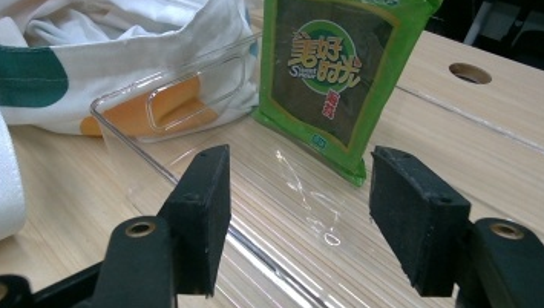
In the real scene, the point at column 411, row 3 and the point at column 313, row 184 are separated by 13.7cm, point to point.
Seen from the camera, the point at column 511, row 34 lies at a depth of 87.6cm.
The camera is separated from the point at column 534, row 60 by 89.0cm.
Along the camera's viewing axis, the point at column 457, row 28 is 171.1cm out.
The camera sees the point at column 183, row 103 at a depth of 25.6cm.
